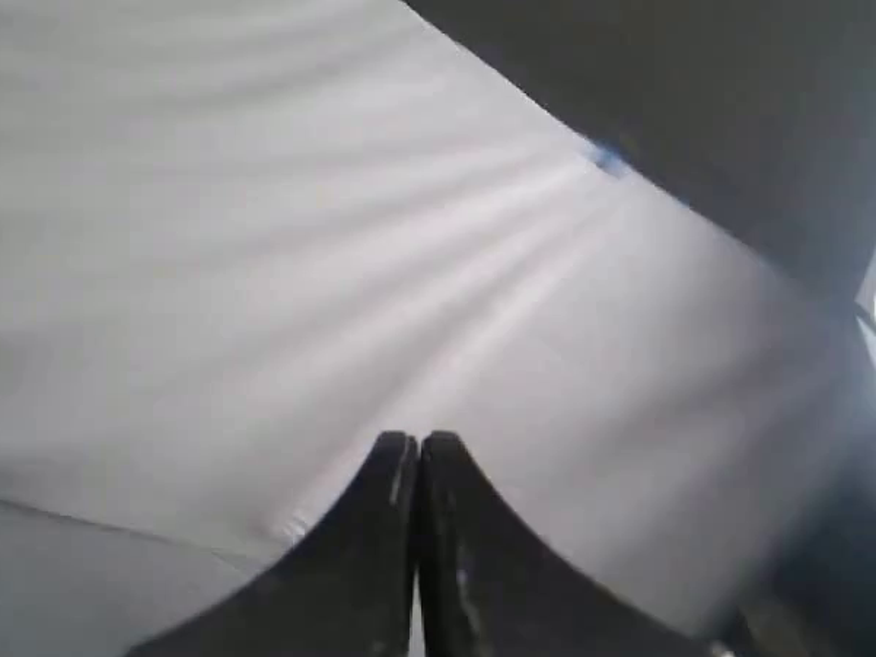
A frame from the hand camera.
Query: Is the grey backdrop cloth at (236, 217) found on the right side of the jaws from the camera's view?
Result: no
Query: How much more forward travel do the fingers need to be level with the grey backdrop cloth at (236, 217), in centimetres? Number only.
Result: 42.5
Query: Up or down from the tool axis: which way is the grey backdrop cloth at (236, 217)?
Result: down
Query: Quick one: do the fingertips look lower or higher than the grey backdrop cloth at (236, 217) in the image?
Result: lower
